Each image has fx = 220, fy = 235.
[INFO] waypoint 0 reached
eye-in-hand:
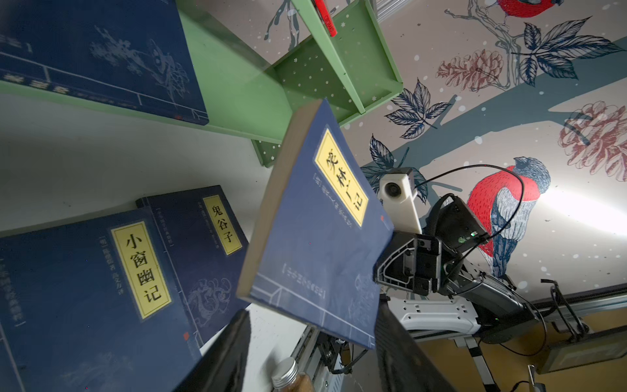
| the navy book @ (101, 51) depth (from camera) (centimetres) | 15.4 |
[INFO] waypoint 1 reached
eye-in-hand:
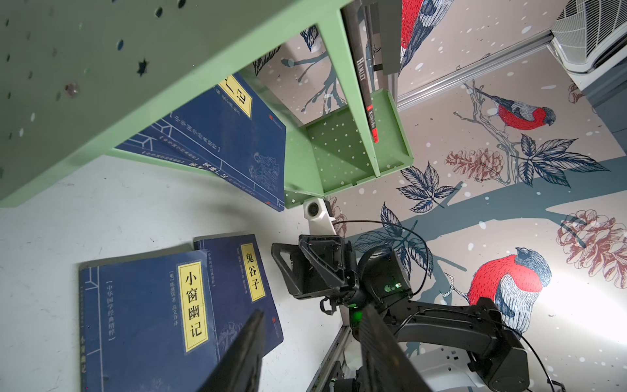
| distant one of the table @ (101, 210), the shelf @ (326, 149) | shelf |
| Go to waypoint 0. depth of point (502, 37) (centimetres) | 63.4 |
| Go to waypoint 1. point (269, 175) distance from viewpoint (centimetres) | 27.9 |
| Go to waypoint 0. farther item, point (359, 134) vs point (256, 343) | point (359, 134) |
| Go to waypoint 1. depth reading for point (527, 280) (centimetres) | 67.4 |
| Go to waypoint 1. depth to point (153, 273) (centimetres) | 24.9 |
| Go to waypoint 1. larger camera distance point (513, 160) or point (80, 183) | point (513, 160) |
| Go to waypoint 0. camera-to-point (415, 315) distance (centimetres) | 49.6 |
